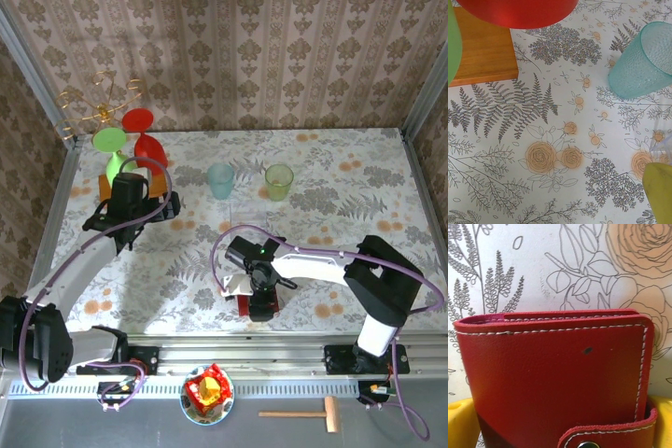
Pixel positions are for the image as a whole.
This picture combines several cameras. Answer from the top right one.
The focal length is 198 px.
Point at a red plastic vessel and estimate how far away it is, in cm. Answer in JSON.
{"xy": [513, 1], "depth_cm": 9.2}
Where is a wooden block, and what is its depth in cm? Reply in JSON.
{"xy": [483, 52], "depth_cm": 26.9}
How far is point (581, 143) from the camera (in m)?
0.268
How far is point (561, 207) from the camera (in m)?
0.236
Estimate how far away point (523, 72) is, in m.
0.290
